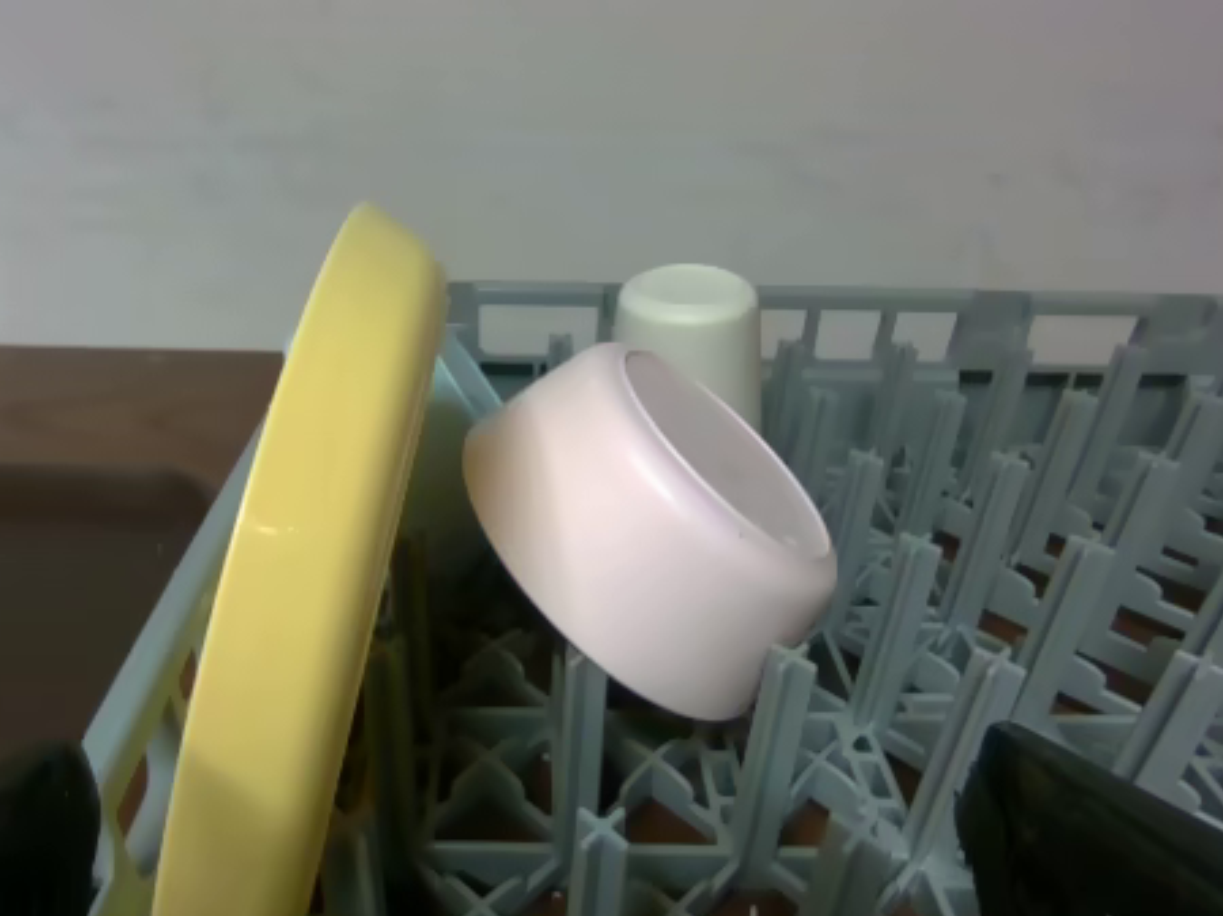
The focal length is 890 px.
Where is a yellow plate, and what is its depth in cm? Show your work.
Location: (313, 539)
Edges: (221, 582), (374, 617)
Size in the image = √((374 - 221)² + (617 - 582)²) = 157 px
True size ≈ 2.3 cm
Depth = focal length × true size / size in the image = 890 × 2.3 / 157 = 13.0 cm
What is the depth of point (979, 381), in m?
0.47
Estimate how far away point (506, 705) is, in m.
0.32
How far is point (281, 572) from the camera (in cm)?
12.9
